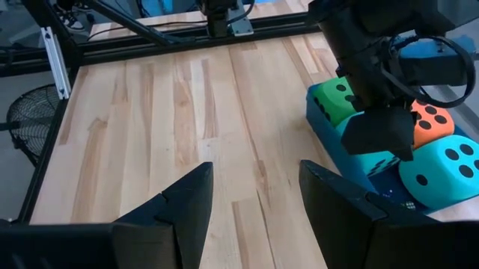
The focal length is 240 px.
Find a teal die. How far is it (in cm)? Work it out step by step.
Location: (439, 176)
Endpoints: (432, 142), (454, 202)
Size in the image = sqrt((454 - 432)^2 + (202 - 142)^2) = 64 px
Actual size: about 8.1 cm
Depth = focal length * actual size / size in the image = 240 * 8.1 / 64 = 30.4 cm
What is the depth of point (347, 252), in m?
0.070
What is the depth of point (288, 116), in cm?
48.4
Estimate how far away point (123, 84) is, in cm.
55.7
